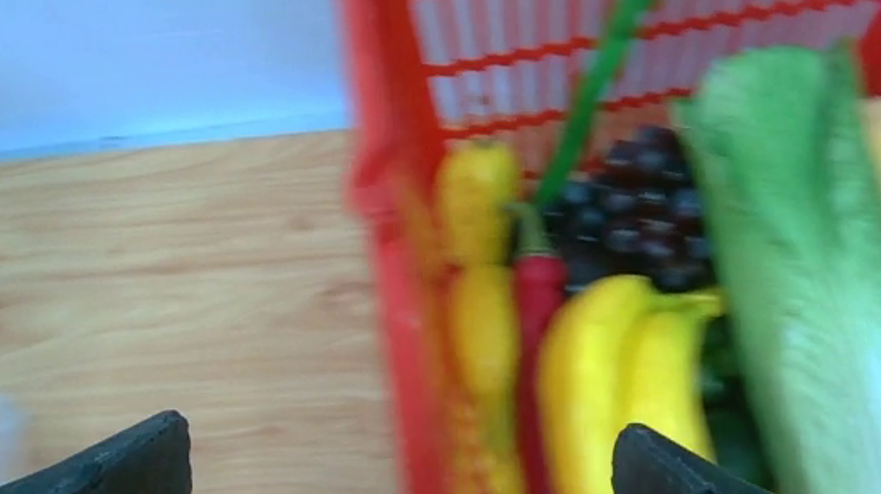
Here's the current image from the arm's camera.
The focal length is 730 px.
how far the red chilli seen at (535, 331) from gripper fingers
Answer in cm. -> 21.9 cm.
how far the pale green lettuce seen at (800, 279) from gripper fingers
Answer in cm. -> 24.2 cm.
